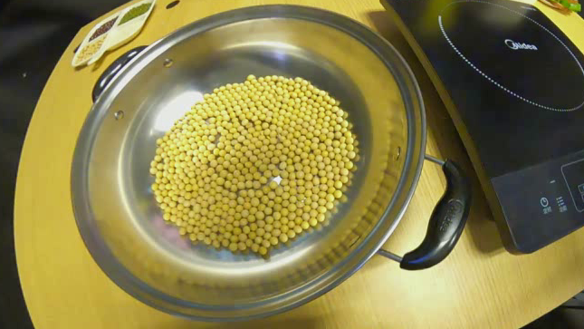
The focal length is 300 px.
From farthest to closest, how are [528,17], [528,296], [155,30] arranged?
[155,30], [528,17], [528,296]

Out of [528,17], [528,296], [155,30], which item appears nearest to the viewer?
[528,296]

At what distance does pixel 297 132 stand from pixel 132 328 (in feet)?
0.865

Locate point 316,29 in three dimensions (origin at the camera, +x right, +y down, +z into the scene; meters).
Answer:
(0.013, -0.132, 0.226)

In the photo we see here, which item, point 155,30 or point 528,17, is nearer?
point 528,17

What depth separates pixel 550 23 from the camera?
0.244m

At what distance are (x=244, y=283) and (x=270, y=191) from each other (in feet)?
0.272

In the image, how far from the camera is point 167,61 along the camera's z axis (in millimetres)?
237

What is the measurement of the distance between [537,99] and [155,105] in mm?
364

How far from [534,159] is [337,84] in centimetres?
18.7

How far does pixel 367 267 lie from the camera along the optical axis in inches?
8.20

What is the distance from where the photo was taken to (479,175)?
0.627ft

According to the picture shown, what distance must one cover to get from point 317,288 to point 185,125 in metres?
0.202

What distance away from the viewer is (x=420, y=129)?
169 mm

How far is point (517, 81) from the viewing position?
21.1cm

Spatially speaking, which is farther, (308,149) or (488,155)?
(308,149)

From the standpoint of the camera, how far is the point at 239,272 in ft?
0.649

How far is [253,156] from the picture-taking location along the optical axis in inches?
9.60

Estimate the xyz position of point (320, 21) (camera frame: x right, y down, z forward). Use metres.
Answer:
(0.015, -0.137, 0.218)

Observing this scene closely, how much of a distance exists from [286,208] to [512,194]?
0.176 meters

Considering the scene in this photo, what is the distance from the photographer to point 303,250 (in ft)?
0.677

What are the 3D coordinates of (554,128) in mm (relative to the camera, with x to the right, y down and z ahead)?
(235, -51, 185)

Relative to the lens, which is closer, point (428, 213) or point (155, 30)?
point (428, 213)
